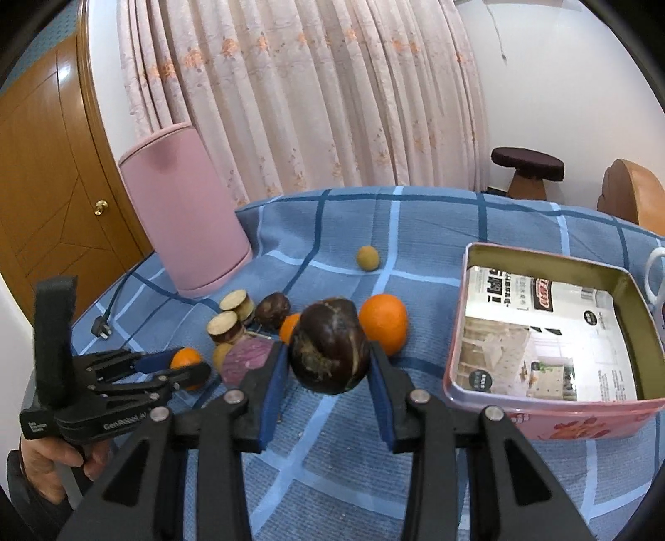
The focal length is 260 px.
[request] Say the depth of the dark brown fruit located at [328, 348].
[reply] 101 mm
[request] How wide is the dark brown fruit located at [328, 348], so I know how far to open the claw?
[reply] 35 mm
